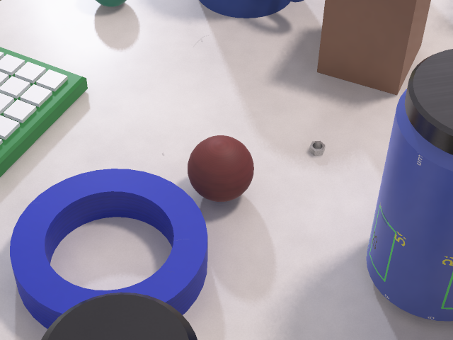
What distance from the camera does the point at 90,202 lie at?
1.766 ft

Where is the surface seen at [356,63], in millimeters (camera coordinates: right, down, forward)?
(96, -79, 637)

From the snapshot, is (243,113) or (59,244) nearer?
(59,244)

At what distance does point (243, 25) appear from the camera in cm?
70.0

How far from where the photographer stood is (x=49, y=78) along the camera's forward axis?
2.042ft

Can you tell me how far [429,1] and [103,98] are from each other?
0.255m

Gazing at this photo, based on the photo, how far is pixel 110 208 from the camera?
546 millimetres

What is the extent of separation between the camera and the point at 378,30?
61.0 centimetres

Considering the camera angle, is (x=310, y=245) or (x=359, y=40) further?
(x=359, y=40)

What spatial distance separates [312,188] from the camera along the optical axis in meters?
0.573

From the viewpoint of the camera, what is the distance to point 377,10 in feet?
1.967

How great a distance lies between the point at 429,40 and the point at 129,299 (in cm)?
42.0

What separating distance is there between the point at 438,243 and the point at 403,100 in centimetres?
7.7

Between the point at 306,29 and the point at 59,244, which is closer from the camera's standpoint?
the point at 59,244

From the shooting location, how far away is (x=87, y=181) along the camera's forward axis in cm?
54.1

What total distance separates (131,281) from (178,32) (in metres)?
0.249

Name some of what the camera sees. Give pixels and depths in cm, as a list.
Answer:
- ball (220, 168): 53.3 cm

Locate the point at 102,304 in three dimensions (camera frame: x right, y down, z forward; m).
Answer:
(-0.051, 0.056, 0.356)
